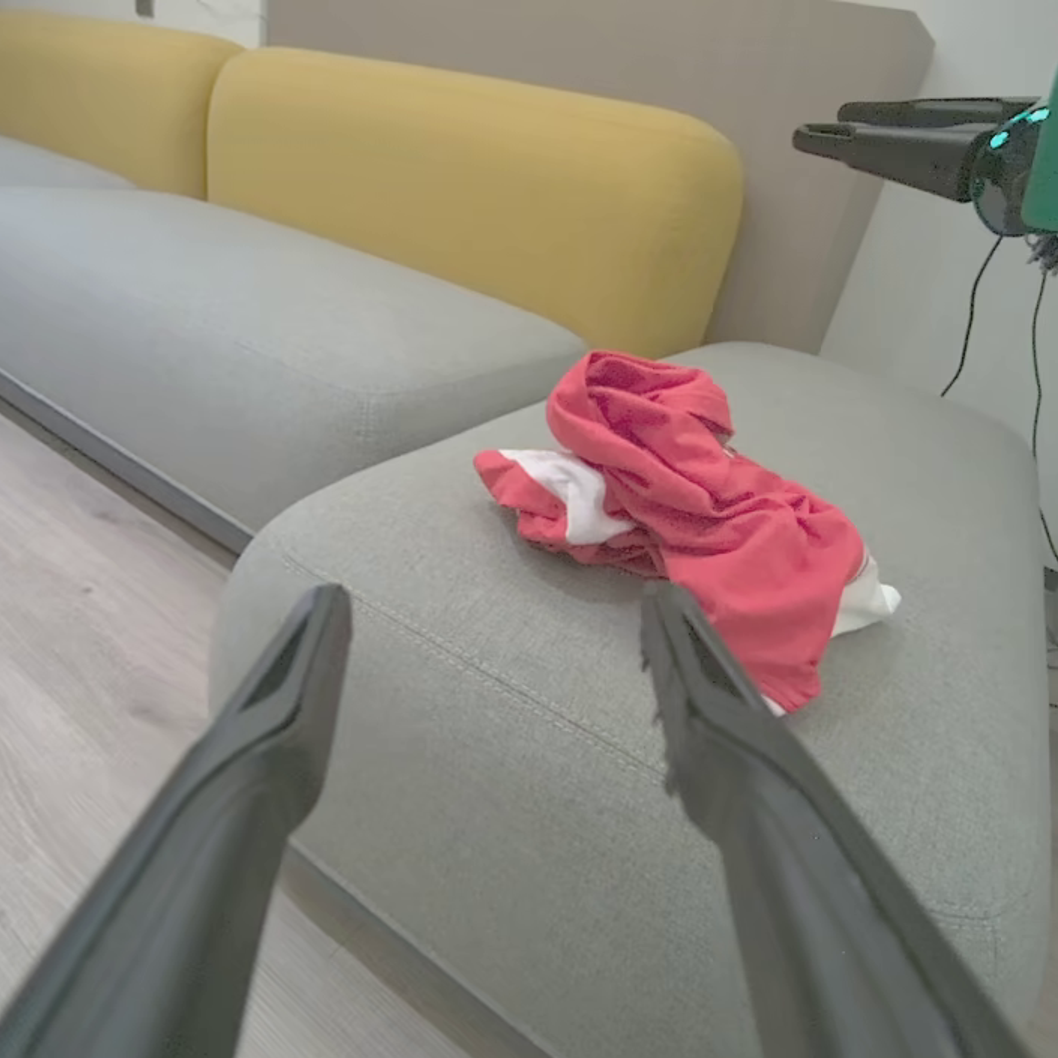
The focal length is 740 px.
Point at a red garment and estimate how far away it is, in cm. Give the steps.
Pixel: (724, 527)
Edges: (548, 412), (839, 603)
Span in the image = √((839 − 548)² + (603 − 412)²) = 348 px
Real span ≈ 19.8 cm
Depth = focal length × real span ÷ span in the image = 740 × 19.8 ÷ 348 = 42.1 cm
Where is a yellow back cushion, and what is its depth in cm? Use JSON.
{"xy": [544, 192], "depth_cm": 120.9}
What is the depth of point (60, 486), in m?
1.12
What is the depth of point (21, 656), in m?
0.82
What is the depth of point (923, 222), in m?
1.35
